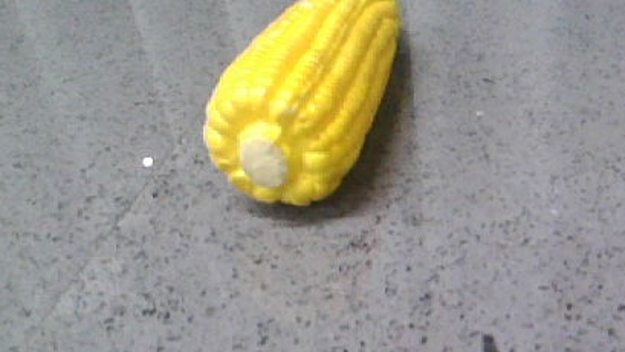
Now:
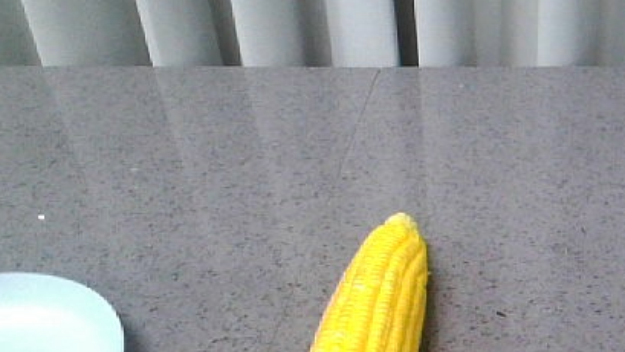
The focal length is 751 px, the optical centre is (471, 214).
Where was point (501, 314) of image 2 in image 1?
[489, 80]
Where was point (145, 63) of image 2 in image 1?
out of view
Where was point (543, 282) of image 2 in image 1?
[539, 55]
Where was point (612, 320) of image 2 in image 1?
[623, 82]
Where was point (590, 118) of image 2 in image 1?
out of view
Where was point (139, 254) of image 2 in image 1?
[58, 40]
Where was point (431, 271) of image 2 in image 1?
[405, 46]
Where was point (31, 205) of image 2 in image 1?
out of view
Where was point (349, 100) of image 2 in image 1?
out of view
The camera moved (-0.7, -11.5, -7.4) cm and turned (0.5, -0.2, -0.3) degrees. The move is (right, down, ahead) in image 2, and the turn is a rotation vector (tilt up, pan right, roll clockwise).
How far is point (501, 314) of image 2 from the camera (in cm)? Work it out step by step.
Match in image 1: (489, 80)
Lens distortion: small
With the camera's turn undone = (489, 80) rotated by (-0.5, 0.2, 0.3) degrees = (492, 87)
Parallax in y = 87 − 314 = -227 px
Pixels from centre = 87 − 214 = -127 px
Depth = (focal length × move down − pixels from centre × move ahead) ÷ parallax = (751 × (-11.5) − (-127) × (-7.4)) ÷ (-227) = (-8636.5 − 939.8) ÷ (-227) = -9576.3 ÷ (-227) = 42.2 cm
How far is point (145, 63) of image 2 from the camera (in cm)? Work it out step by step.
Match in image 1: out of view, so can't triangulate
Depth by eye ≈ 76.0 cm
